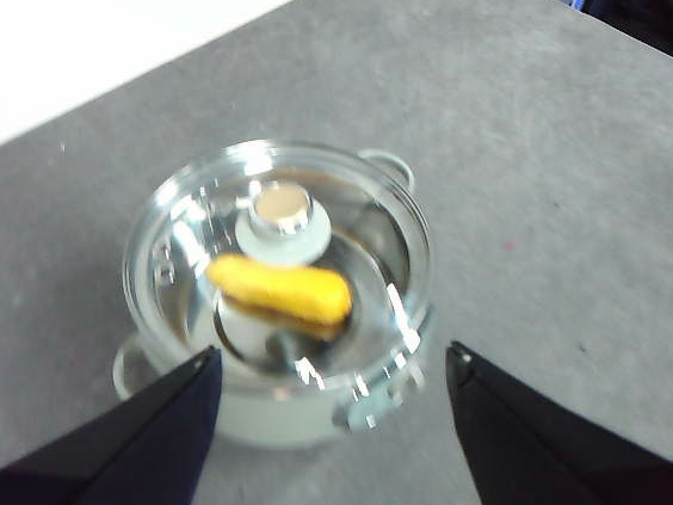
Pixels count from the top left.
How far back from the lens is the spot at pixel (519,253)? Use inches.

23.5 in

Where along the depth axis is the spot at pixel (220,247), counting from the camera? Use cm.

48.8 cm

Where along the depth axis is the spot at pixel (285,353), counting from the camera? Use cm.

49.0 cm

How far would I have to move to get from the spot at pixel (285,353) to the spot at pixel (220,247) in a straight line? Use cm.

11.3 cm

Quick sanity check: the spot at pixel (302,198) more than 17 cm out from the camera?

yes

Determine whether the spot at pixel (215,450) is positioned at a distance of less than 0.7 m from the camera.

yes

